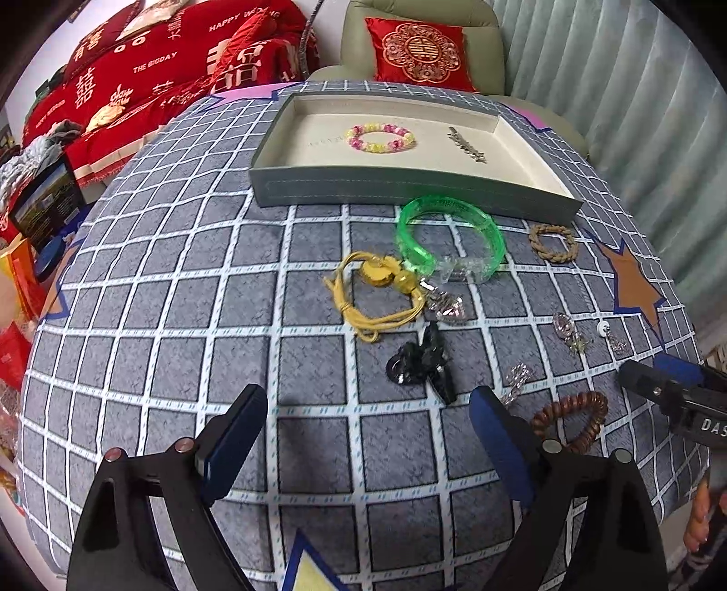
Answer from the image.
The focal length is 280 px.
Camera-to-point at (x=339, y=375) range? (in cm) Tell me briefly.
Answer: I'd say 13.5 cm.
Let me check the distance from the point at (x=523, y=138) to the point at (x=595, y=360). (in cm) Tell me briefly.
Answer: About 28.0 cm apart.
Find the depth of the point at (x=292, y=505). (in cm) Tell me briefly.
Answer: 10.1 cm or so.
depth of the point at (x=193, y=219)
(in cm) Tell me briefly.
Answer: I'd estimate 18.5 cm.
